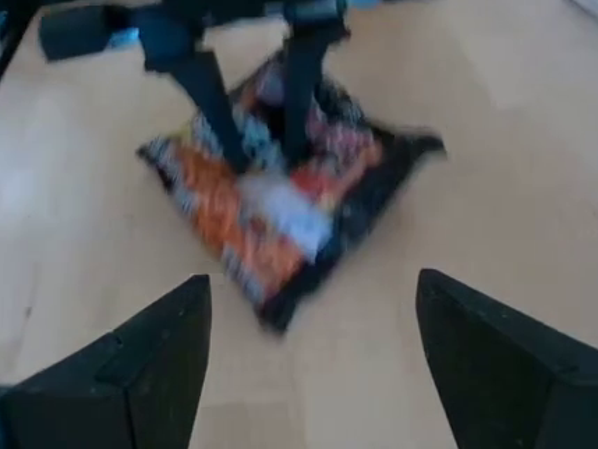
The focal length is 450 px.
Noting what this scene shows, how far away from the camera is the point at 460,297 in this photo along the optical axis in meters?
0.093

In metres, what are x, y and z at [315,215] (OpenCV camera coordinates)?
(0.008, -0.004, 0.221)

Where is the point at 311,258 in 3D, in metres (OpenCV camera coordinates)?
(0.005, 0.016, 0.214)

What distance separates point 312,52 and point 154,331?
176 mm

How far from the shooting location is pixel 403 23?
355 mm

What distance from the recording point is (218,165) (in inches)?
9.91

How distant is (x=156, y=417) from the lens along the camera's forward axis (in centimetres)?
6.8

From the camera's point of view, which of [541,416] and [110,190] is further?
[110,190]

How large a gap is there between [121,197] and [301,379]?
158mm

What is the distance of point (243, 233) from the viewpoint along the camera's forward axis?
0.228m

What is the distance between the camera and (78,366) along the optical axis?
61 millimetres

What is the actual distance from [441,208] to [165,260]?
0.150m

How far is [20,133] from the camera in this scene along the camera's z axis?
0.320m

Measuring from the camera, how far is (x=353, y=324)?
20.9 centimetres

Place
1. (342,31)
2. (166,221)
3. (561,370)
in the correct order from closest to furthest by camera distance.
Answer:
(561,370) < (342,31) < (166,221)

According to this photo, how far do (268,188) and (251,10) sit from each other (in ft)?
0.279

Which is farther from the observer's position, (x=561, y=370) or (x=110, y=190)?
(x=110, y=190)
